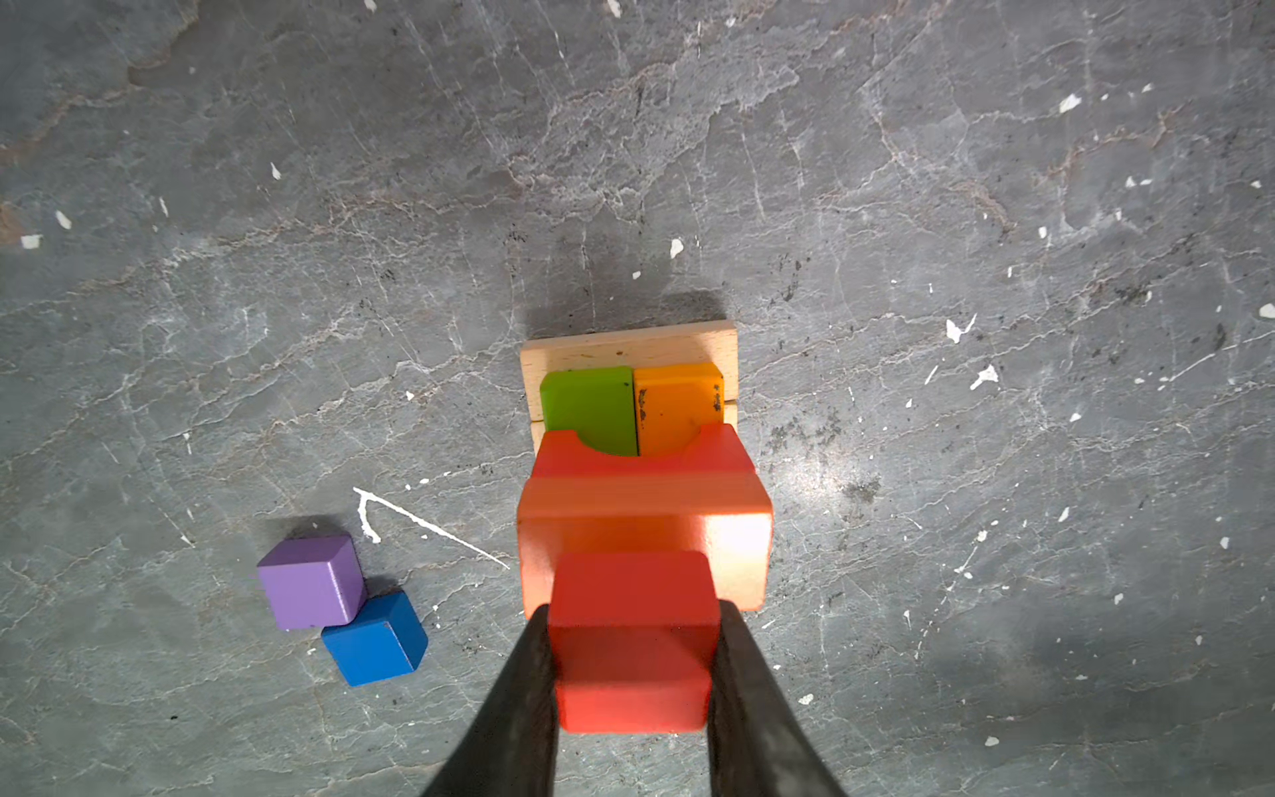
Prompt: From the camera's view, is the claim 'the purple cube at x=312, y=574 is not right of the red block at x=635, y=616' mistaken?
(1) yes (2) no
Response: 2

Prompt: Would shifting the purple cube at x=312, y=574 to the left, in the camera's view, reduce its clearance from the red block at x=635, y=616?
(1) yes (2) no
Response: 2

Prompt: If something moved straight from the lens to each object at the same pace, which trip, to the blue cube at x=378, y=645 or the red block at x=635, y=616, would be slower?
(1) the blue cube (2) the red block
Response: 1

